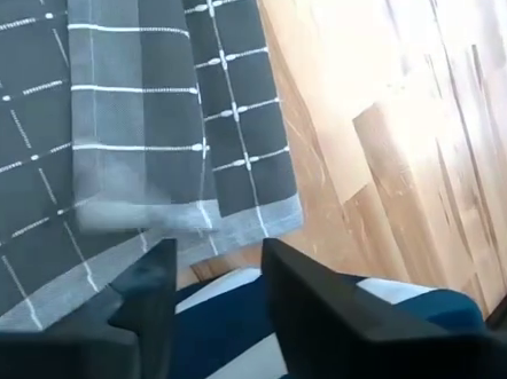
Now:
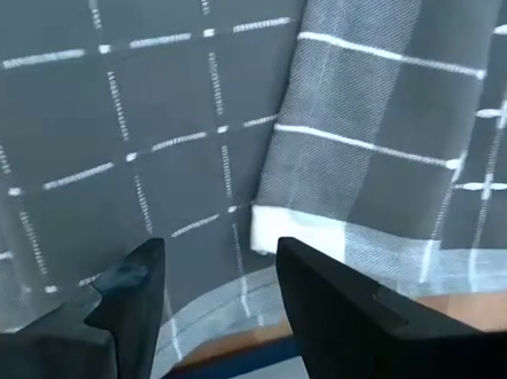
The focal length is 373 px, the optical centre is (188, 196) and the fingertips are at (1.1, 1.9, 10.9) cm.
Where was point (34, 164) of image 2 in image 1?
out of view
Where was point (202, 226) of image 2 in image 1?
[37, 226]
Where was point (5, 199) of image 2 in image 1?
out of view
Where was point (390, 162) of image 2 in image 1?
[160, 155]
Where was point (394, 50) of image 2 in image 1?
[135, 87]
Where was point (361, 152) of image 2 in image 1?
[138, 153]
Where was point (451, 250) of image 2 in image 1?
[243, 211]
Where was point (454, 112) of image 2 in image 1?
[187, 115]
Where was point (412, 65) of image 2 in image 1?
[150, 93]
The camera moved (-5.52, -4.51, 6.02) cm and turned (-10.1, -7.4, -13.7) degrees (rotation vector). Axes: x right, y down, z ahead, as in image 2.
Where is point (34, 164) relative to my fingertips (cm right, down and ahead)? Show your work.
Same point in image 1: out of view, so can't triangulate
Depth by eye ≈ 10.9 cm
Right of the camera = (x - centre x) × depth / focal length = (34 - 188) × 10.9 / 373 = -4.5 cm
Down from the camera = (y - centre y) × depth / focal length = (164 - 196) × 10.9 / 373 = -0.9 cm
Offset = (right, down, depth) - fingertips = (-4.5, -0.9, 10.9) - (1.1, 1.9, 10.9) = (-5.6, -2.8, 0.0) cm
Would the fingertips close on that exact spot? no
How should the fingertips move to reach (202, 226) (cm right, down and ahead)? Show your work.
Same point in image 1: (37, 226)
Lens distortion: small
Corrected for the turn = (37, 226) rotated by (10.1, 7.4, 13.7) degrees = (94, 131)
Parallax in x = 94 - 202 = -108 px
Pixels from centre = 94 - 188 = -94 px
Depth = (focal length × move right - pixels from centre × move ahead) / parallax = (373 × (-5.52) - (-94) × 6.02) / (-108) = (-2058.96 - (-565.88)) / (-108) = -1493.08 / (-108) = 13.8 cm
Right of the camera = (x - centre x) × depth / focal length = (202 - 188) × 13.8 / 373 = 0.5 cm
Down from the camera = (y - centre y) × depth / focal length = (226 - 196) × 13.8 / 373 = 1.1 cm
Offset = (right, down, depth) - fingertips = (0.5, 1.1, 13.8) - (1.1, 1.9, 10.9) = (-0.6, -0.8, 2.9) cm
Would the fingertips close on that exact spot? no
